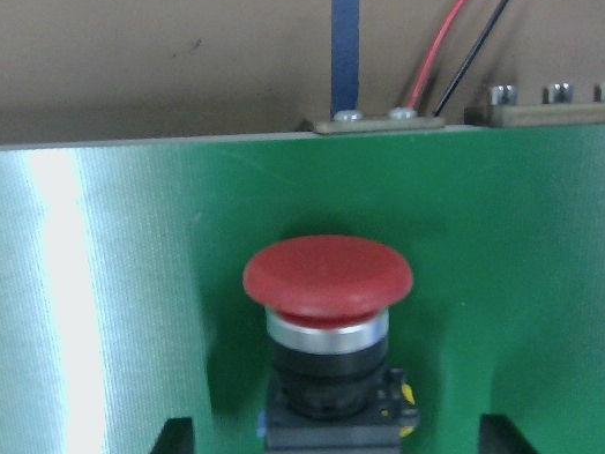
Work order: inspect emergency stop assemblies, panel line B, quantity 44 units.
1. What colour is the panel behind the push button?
Green.
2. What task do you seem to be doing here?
I seem to be reaching toward a mushroom-shaped push button, probably to press or grip it.
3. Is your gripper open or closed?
It looks open.
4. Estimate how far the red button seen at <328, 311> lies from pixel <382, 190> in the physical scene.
About 4.1 cm
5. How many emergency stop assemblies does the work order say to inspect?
The work order says to inspect 44 units.
